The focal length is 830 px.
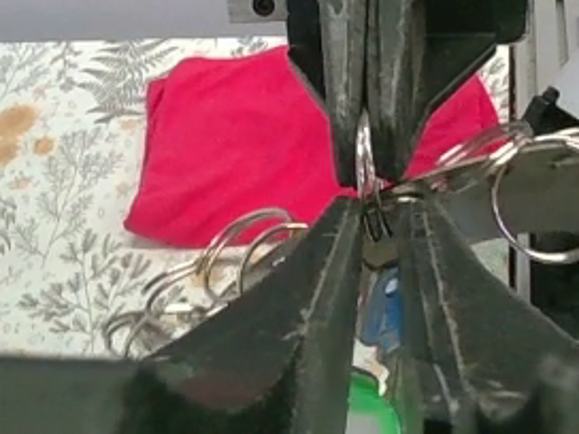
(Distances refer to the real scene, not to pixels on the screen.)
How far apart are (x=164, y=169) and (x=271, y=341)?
2.138 feet

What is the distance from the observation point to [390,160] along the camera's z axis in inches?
5.36

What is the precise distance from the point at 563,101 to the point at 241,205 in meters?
0.292

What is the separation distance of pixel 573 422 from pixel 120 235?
703mm

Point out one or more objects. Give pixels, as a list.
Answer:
- thin silvery keyring (367, 154)

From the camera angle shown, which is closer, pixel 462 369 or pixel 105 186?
pixel 462 369

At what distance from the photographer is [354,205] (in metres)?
0.139

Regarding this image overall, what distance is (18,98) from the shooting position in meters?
0.856

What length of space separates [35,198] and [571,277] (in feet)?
1.524

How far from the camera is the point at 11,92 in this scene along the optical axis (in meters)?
0.865

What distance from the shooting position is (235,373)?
76mm

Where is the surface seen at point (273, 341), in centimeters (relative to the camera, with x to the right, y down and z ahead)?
(-0.1, 1.2, 8.5)

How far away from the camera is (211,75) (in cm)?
79.6

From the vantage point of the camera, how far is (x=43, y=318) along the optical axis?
0.681 m

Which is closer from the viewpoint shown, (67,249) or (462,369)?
(462,369)

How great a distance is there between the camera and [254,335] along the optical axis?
8.7 cm

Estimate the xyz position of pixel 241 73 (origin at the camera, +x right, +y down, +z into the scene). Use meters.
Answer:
(-0.045, -0.138, 0.792)

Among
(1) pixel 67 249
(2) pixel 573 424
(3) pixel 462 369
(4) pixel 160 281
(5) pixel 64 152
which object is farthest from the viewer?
(5) pixel 64 152
